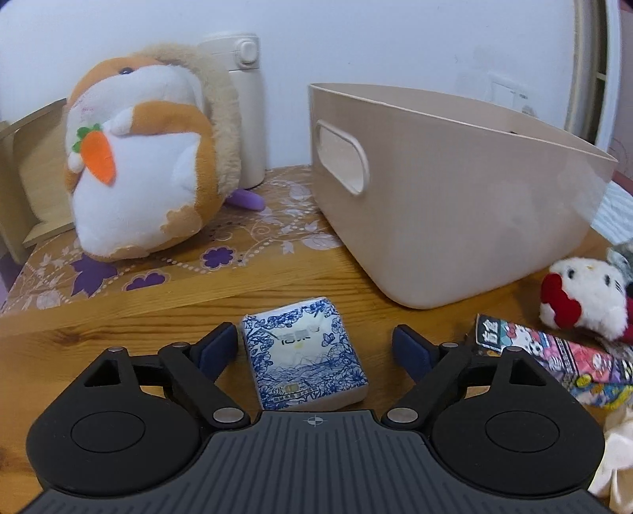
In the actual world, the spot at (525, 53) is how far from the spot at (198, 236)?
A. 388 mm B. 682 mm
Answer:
B
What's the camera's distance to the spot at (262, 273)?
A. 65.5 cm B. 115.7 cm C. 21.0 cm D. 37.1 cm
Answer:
C
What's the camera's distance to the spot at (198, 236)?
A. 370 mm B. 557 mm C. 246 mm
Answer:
C
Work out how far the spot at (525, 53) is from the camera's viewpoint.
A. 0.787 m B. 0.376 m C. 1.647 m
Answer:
B
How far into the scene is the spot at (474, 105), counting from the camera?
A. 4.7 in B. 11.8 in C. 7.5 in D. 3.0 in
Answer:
B
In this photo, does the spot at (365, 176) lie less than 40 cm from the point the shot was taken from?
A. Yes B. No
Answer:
A
